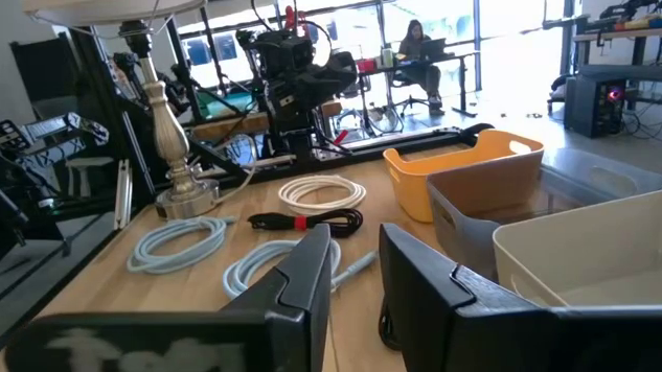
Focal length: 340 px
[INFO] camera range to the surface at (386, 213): 51.9cm
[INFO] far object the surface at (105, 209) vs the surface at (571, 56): The surface at (571, 56)
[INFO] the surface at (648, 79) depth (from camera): 272.0cm
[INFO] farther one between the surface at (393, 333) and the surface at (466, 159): The surface at (466, 159)
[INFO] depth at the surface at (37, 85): 335.8cm
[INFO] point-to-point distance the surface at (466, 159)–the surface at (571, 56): 420.5cm
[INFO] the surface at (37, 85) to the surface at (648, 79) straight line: 553.1cm
